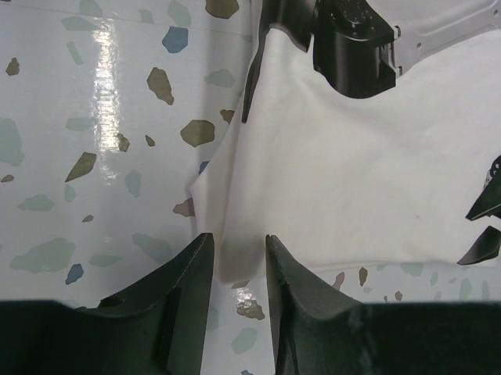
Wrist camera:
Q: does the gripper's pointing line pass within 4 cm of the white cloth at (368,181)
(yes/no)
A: No.
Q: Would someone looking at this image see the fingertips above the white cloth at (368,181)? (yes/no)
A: No.
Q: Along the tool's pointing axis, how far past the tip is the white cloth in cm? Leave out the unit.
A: 4.2
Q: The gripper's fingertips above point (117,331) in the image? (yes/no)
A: Yes.
